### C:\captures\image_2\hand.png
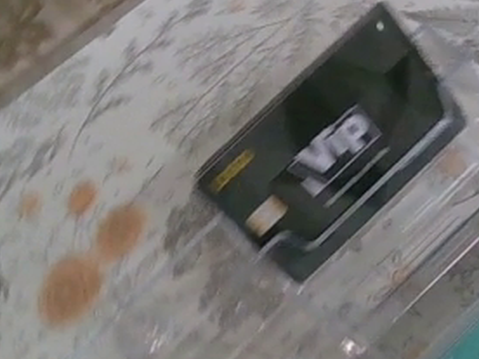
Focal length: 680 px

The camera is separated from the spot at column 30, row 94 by 47.4 cm.
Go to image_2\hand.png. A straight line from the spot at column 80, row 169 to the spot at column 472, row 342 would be 26.9 cm long.
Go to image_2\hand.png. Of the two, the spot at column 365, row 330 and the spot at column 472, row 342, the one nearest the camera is the spot at column 472, row 342.
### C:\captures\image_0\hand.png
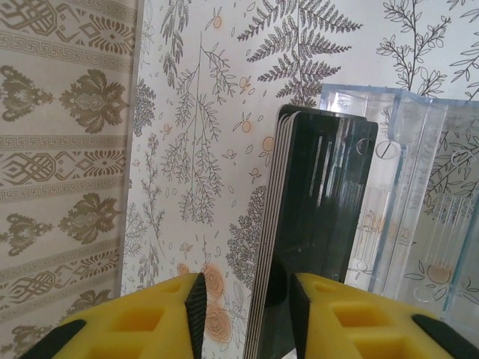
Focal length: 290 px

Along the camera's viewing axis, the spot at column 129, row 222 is 34.7 cm out.
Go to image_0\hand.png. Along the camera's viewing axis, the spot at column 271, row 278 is 8.6 cm out.
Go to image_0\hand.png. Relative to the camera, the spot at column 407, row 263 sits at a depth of 17.2 cm.
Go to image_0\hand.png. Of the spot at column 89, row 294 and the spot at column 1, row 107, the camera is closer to the spot at column 1, row 107.
